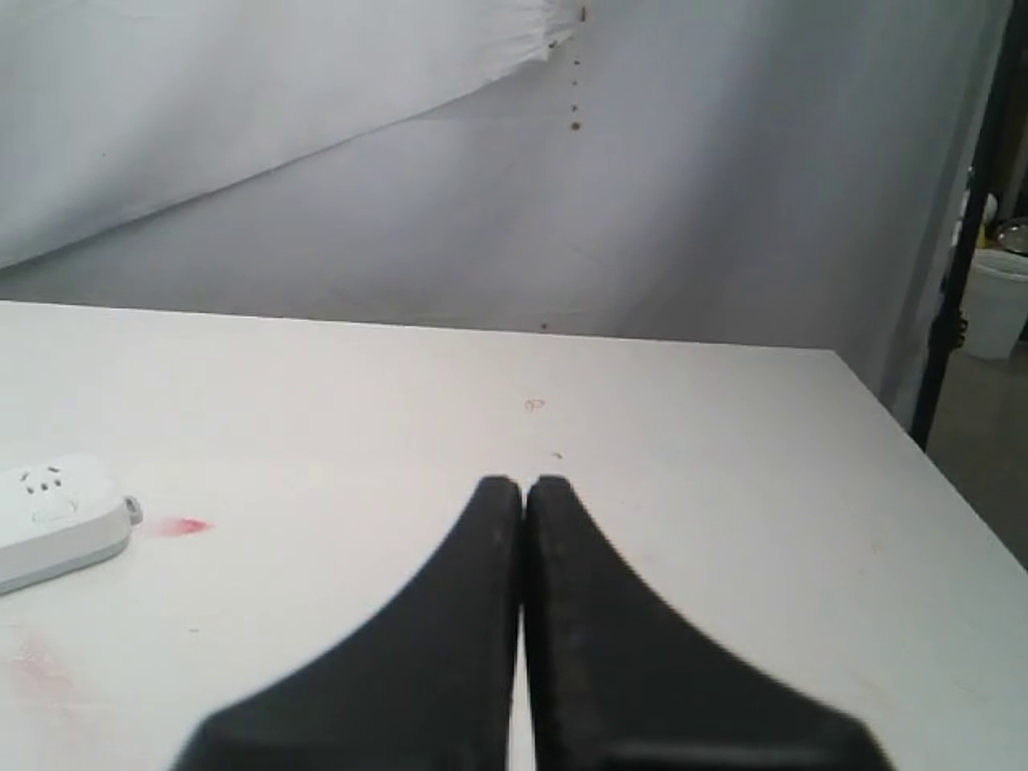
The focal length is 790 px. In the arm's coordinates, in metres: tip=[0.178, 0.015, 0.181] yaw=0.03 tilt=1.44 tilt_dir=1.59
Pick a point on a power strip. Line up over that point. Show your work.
Power strip: pixel (66, 514)
Where the gripper would land: below the image
Error right in the image ≈ -0.208 m
Error up in the image ≈ 0.226 m
Image right, in the arm's axes = (cos(yaw), sin(yaw)) = (cos(0.03), sin(0.03)) = (1.000, 0.030)
Image up, in the arm's axes = (-sin(yaw), cos(yaw)) = (-0.030, 1.000)
Move = error right × image right + error up × image up = -0.208 × (1.000, 0.030) + 0.226 × (-0.030, 1.000) = (-0.215, 0.220) m
Goal = tip + move = (0.178, 0.015) + (-0.215, 0.220) = (-0.037, 0.235) m
Distance to move = √((-0.215)² + 0.220²) = 0.308 m
Lined up to begin with (within 0.02 m)? 0.308 ≥ 0.02, so no
